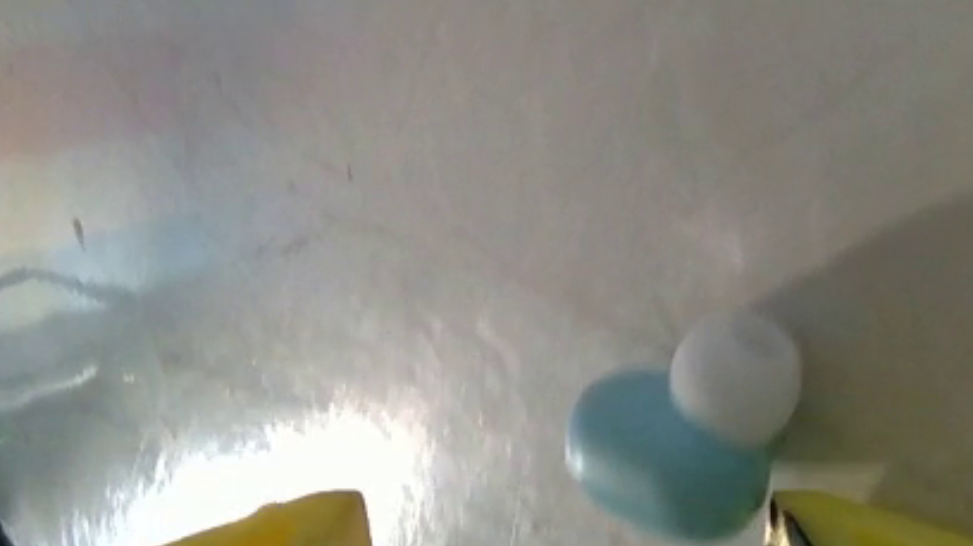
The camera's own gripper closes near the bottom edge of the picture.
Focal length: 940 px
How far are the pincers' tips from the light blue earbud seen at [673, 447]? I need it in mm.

15

